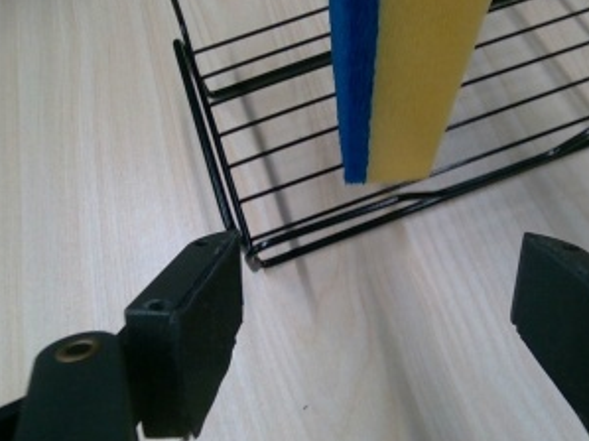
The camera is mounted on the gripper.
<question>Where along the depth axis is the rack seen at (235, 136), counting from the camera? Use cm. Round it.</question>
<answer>23</answer>
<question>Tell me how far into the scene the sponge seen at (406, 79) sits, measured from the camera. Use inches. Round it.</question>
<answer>5</answer>
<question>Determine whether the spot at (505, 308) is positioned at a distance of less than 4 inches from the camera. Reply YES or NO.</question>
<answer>NO</answer>
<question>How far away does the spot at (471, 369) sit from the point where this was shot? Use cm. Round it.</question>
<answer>17</answer>
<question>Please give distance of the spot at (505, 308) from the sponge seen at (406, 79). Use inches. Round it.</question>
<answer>4</answer>
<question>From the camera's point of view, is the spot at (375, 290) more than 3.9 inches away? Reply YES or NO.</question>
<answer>YES</answer>
